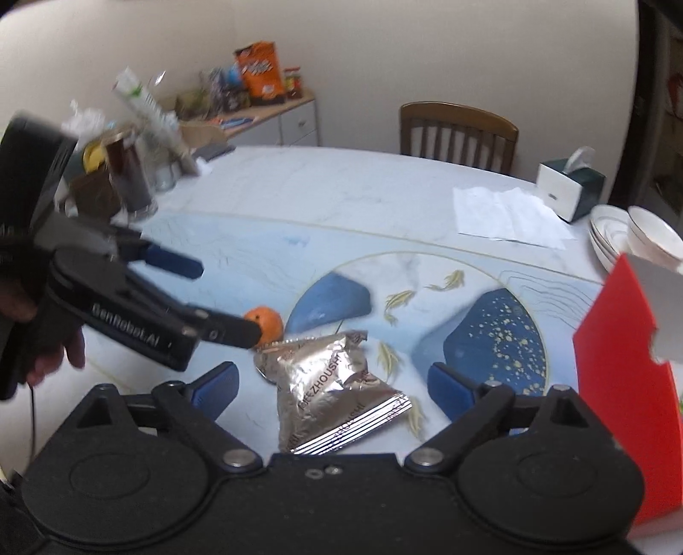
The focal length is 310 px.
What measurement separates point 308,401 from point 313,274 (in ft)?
0.559

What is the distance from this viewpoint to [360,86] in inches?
42.10

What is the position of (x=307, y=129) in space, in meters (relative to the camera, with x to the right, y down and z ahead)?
(-0.109, -0.652, 1.156)

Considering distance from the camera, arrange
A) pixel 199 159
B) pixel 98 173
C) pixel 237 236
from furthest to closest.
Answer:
pixel 199 159, pixel 98 173, pixel 237 236

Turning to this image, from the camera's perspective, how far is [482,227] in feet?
1.320

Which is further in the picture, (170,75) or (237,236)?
(170,75)

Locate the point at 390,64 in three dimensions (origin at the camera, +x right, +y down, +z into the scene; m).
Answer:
(0.211, -0.858, 0.964)

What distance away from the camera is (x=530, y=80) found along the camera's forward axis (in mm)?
798

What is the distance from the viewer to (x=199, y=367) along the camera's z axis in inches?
10.39

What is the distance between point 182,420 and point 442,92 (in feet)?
4.185

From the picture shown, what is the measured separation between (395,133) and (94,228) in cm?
122.3

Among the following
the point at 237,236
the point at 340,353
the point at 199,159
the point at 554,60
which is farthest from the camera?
the point at 554,60

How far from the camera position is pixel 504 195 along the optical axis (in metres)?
0.466

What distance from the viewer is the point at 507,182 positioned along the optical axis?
1.702ft

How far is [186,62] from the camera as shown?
2.737ft

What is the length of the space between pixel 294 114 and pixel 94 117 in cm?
72.6

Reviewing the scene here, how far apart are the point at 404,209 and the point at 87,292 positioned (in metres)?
0.414

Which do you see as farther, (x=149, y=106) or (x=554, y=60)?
(x=554, y=60)

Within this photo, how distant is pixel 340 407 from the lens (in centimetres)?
20.4

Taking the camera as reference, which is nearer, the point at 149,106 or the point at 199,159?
the point at 149,106

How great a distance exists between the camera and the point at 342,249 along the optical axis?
0.379m

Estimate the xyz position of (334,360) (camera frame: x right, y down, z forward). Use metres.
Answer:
(0.000, 0.048, 0.220)

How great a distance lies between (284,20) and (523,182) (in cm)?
113.9
